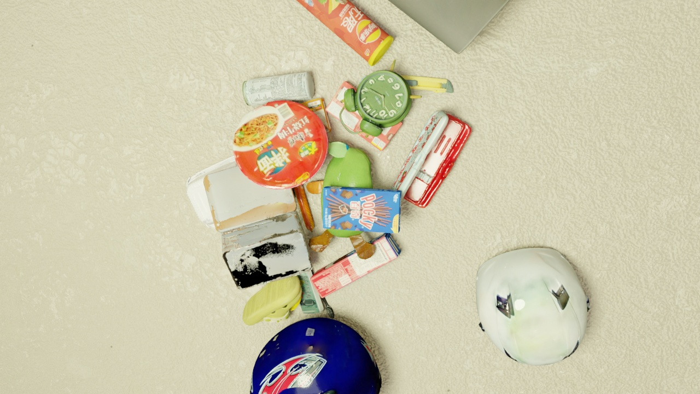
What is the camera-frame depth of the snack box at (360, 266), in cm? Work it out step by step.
Opposite edges: (314, 287), (396, 242)
Real size across the view ≈ 20.8 cm
Size in the image = √((396 − 314)² + (287 − 242)²) = 94 px
Focal length ≈ 500 px
Depth = focal length × real size ÷ size in the image = 500 × 20.8 ÷ 94 = 110.6 cm
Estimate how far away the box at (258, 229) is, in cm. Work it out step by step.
Opposite edges: (236, 165), (267, 282)
Real size across the view ≈ 25.9 cm
Size in the image = √((267 − 236)² + (282 − 165)²) = 121 px
Depth = focal length × real size ÷ size in the image = 500 × 25.9 ÷ 121 = 107.0 cm
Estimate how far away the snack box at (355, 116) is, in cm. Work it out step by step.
Opposite edges: (334, 94), (392, 138)
Real size across the view ≈ 15.5 cm
Size in the image = √((392 − 334)² + (138 − 94)²) = 73 px
Depth = focal length × real size ÷ size in the image = 500 × 15.5 ÷ 73 = 106.2 cm
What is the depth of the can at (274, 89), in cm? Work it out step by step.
Opposite edges: (242, 93), (314, 85)
Real size across the view ≈ 15.4 cm
Size in the image = √((314 − 242)² + (93 − 85)²) = 72 px
Depth = focal length × real size ÷ size in the image = 500 × 15.4 ÷ 72 = 106.9 cm
